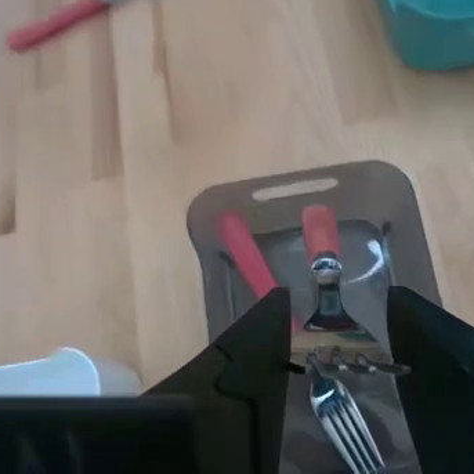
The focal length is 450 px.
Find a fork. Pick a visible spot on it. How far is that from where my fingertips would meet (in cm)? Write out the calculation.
Where the fingertips would meet: at (339, 302), depth ≈ 10.9 cm
Fork: at (333, 404), depth ≈ 29.9 cm
Forward = object depth - fingertip depth = 29.9 - 10.9 = 19.0 cm
Right of the fingertips ≈ 1.5 cm
Down from the fingertips ≈ 10.1 cm
Straight-line distance = sqrt(forward^2 + right^2 + down^2) = sqrt(19.0^2 + 1.5^2 + 10.1^2) = 21.6 cm
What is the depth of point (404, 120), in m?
0.371
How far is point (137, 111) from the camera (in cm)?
38.8
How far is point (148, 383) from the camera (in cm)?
31.8
